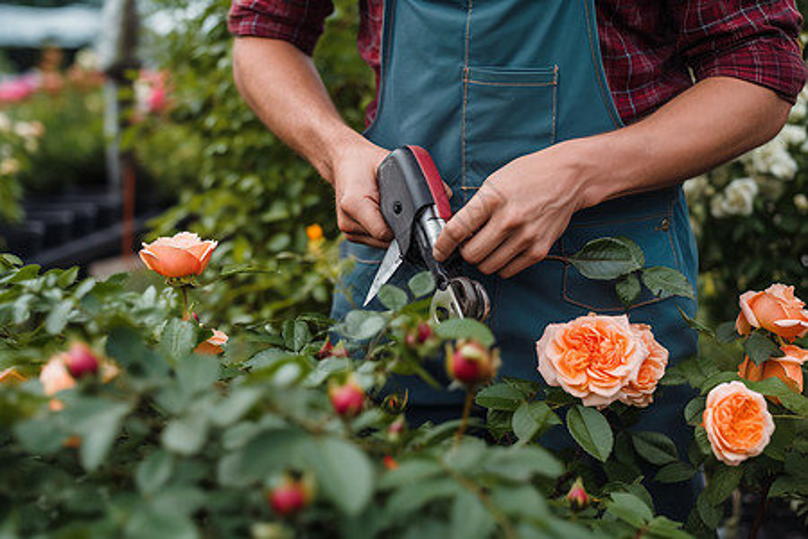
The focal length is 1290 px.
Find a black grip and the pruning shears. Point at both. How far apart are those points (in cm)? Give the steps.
Black grip: pixel (403, 194), depth ≈ 113.8 cm
Pruning shears: pixel (421, 232), depth ≈ 112.9 cm
Difference across the image ≈ 3.7 cm
Depth difference = 113.8 - 112.9 = 0.9 cm
Total distance = √(difference across the image² + depth difference²) = √(3.7² + 0.9²) = 3.8 cm
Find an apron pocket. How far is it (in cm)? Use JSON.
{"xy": [505, 117], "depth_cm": 119.9}
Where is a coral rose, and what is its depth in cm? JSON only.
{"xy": [591, 356], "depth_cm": 108.6}
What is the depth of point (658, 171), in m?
1.164
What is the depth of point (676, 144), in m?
1.159
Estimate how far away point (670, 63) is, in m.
1.261
